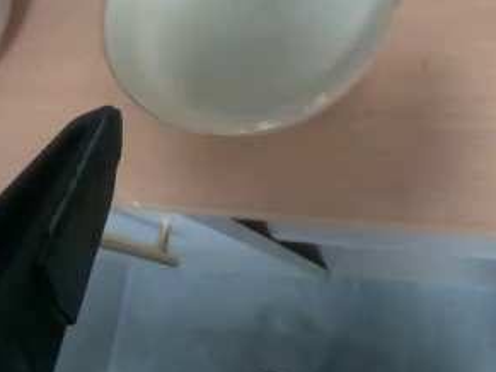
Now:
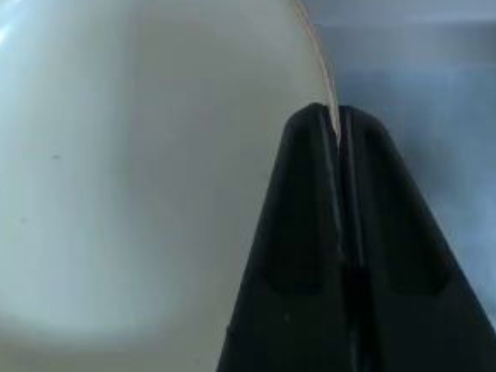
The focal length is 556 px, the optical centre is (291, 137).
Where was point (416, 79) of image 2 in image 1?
[443, 292]
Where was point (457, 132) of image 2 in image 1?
[484, 353]
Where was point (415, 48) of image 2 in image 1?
[445, 264]
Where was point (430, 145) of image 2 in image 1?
[455, 365]
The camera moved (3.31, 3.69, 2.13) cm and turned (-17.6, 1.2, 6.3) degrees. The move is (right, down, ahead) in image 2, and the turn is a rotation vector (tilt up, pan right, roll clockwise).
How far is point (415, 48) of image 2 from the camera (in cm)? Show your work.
Match in image 1: (445, 264)
Lens distortion: small
Corrected for the turn = (445, 264) rotated by (17.6, -1.2, -6.3) degrees = (433, 75)
Disparity in y = 75 - 48 = 27 px
Pixels from centre = 75 - 137 = -62 px
Depth = (focal length · move down - pixels from centre · move ahead) / disparity = (556 · 3.69 - (-62) · 2.13) / 27 = (2051.64 - (-132.06)) / 27 = 2183.7 / 27 = 80.9 cm
